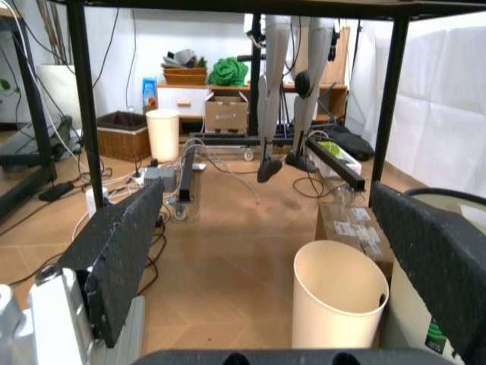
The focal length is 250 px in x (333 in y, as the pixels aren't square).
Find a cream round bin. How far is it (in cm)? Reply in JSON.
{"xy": [339, 292], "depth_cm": 71.8}
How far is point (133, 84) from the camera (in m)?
2.413
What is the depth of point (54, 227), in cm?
116.5
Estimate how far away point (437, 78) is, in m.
1.446
